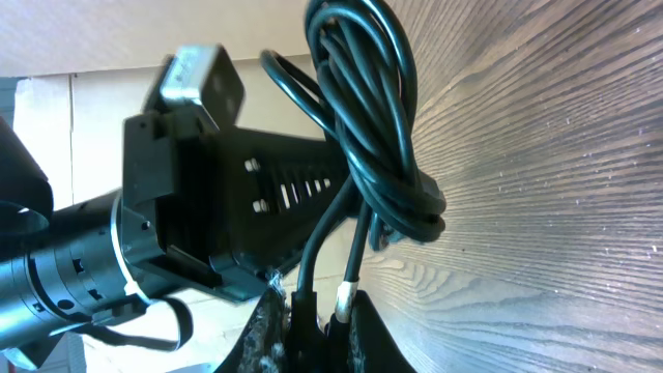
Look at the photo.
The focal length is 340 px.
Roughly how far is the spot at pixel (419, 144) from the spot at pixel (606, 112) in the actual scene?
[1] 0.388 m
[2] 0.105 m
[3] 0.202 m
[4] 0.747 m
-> [3]
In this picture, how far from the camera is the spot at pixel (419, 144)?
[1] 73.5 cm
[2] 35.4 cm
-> [2]
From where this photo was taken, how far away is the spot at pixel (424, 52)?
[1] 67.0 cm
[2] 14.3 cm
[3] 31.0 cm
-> [3]
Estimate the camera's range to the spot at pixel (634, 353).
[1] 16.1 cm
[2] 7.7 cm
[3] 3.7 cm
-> [1]
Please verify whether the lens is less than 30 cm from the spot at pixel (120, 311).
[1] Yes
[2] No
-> [1]
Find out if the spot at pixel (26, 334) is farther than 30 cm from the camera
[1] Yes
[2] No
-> [2]
